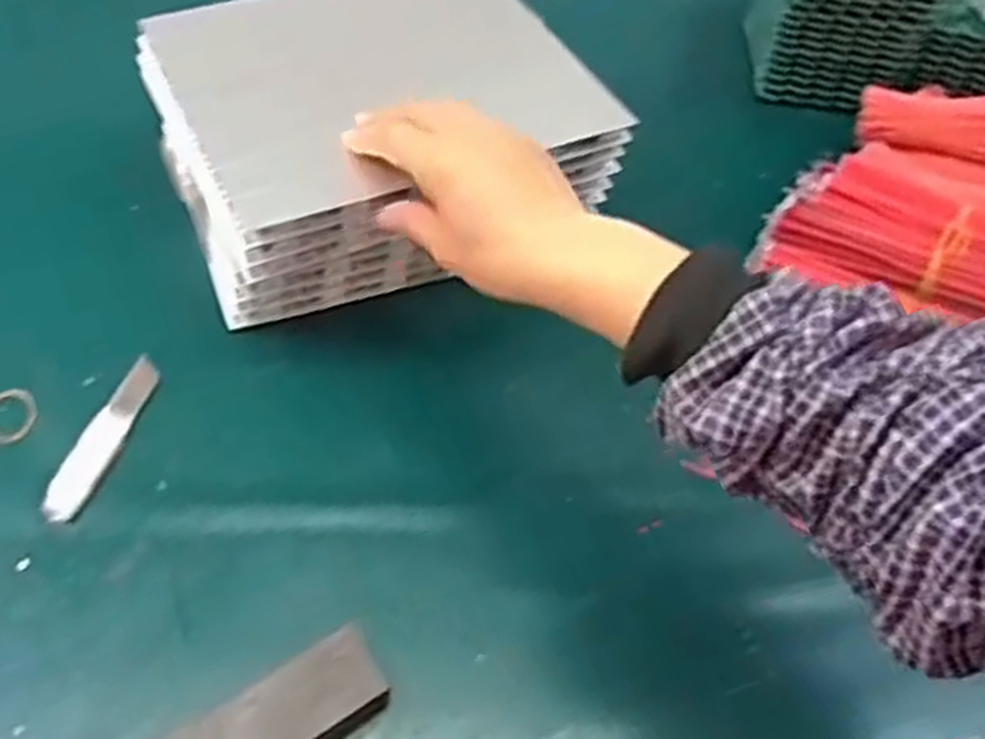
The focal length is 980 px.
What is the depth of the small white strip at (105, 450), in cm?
53.6
